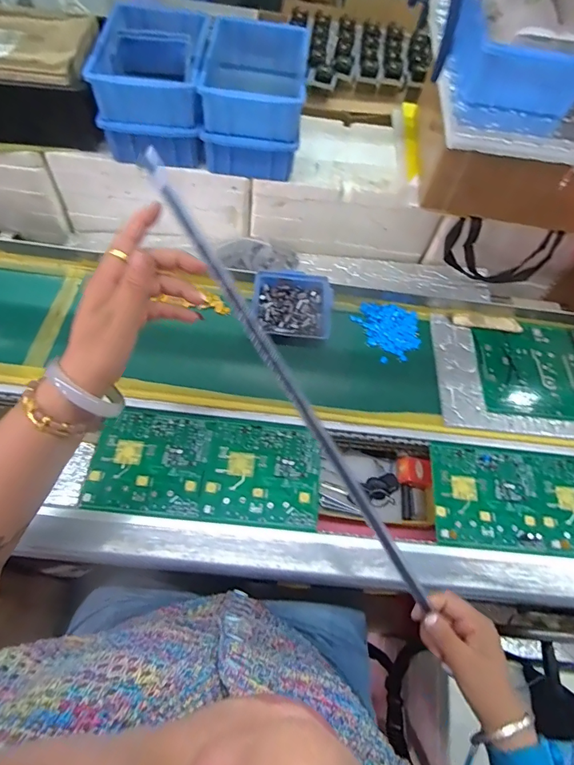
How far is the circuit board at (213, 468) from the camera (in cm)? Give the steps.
Opposite edges: (92, 456), (318, 481)
True span: about 26.8 cm
Span in pixels = sqrt((318 - 92)^2 + (481 - 456)^2) = 227 px
Focal length: about 430 px
Depth = focal length * true span / span in pixels = 430 * 26.8 / 227 = 50.8 cm
